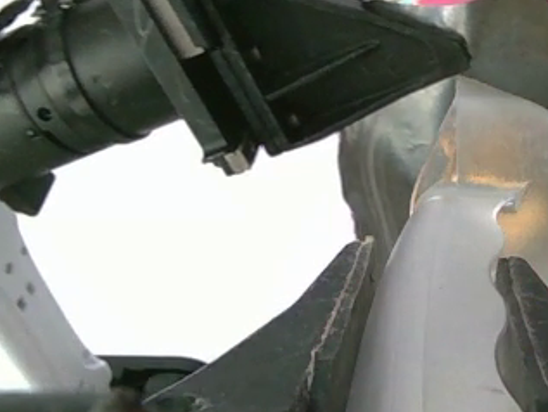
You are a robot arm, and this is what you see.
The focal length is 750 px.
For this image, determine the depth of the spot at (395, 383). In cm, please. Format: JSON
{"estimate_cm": 10.5}

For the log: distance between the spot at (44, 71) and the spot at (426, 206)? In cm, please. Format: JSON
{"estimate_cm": 19.1}

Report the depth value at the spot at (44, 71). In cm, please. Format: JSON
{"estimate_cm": 29.9}

